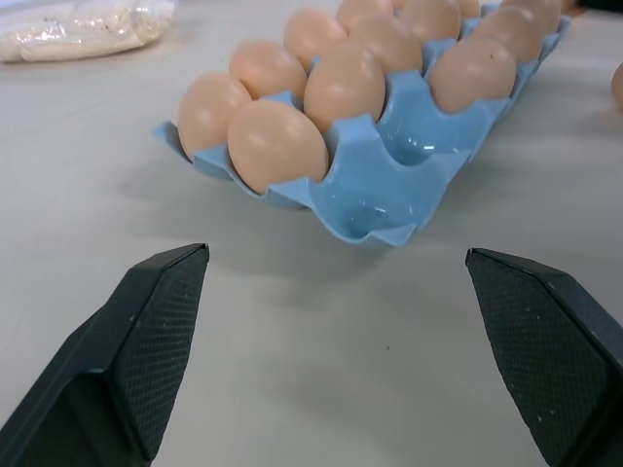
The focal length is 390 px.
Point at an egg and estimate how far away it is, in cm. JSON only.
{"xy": [275, 145], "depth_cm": 15.4}
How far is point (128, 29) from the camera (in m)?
0.361
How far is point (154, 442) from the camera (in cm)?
6.9
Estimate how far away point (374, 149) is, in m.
0.162
